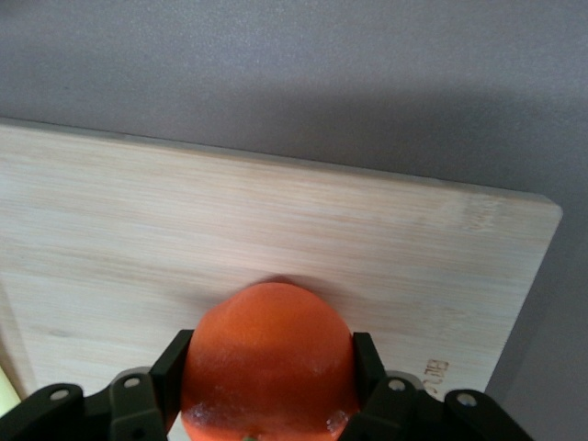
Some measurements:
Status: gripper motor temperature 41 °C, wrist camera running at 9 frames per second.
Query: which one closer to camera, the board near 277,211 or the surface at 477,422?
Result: Should be the surface at 477,422.
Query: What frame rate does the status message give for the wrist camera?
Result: 9 frames per second
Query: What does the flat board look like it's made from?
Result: It looks like it's made of light-coloured wood or bamboo.
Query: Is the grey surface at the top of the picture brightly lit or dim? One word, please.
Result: Dim
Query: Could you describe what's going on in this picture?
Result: A round orange-red fruit sits between two black gripper fingers, over a pale wooden board. The board rests on a plain grey surface, and a bit of something pale yellow-green peeks in at the left edge.
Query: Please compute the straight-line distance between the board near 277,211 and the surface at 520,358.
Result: Estimated: 14.8 cm.
